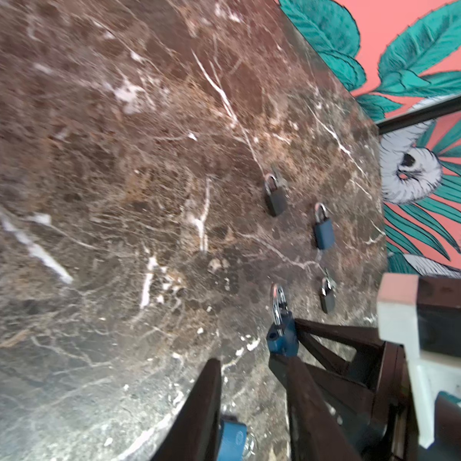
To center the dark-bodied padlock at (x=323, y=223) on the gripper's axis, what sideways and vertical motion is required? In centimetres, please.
12.3 cm right, 10.2 cm down
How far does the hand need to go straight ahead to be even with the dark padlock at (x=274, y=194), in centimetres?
25.2 cm
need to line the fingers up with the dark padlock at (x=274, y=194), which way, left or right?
Right
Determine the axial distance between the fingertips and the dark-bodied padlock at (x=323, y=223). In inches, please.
12.3 in
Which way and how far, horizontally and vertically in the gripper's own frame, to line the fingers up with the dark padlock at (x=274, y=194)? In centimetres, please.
3.5 cm right, 3.2 cm down
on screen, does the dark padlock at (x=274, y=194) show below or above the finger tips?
Above
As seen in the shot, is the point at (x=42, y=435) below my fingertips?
Yes
